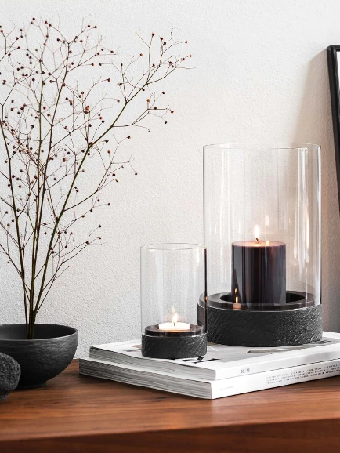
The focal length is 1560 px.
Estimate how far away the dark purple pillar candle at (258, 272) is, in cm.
204.8
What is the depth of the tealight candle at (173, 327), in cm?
198.3
